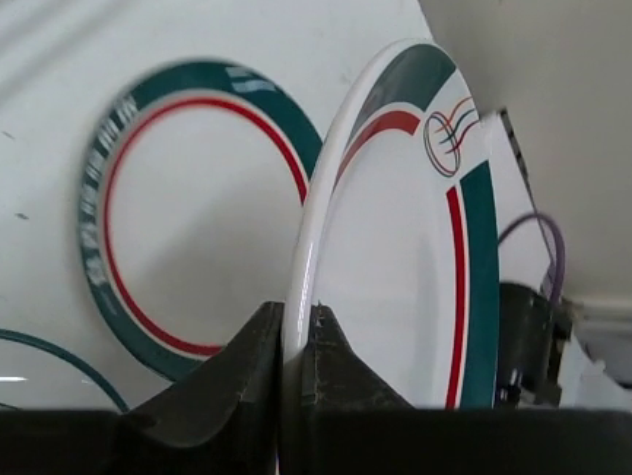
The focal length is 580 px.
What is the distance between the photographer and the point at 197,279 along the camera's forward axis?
1.148 feet

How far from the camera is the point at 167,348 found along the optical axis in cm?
32.9

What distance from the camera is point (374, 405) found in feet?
0.265

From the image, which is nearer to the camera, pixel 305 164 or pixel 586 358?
pixel 305 164

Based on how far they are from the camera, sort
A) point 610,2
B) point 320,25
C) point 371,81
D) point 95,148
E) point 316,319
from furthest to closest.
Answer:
point 610,2, point 320,25, point 95,148, point 371,81, point 316,319

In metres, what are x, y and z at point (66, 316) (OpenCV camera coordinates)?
(-0.129, 0.041, 0.294)

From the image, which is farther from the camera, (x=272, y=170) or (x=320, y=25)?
(x=320, y=25)

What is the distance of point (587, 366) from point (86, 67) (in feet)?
1.373

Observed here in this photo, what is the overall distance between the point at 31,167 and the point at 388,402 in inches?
10.24

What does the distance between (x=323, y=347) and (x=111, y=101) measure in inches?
10.05

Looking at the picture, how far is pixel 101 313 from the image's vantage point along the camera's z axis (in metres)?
0.297

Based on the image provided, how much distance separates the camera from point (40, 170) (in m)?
0.288

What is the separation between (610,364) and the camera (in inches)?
29.61

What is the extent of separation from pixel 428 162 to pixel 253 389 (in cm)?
16.7

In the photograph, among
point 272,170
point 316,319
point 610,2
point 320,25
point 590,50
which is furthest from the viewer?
point 590,50

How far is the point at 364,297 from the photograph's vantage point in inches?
8.56

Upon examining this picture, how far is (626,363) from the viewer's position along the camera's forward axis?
2.416ft

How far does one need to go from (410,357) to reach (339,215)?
0.083 m

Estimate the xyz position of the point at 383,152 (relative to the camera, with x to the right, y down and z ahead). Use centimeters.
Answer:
(2.5, -3.1, 21.1)

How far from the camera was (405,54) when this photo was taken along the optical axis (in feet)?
0.585

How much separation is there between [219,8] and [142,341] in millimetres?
215

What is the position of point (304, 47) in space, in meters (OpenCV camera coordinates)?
(-0.009, -0.140, 0.428)

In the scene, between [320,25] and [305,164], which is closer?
[305,164]
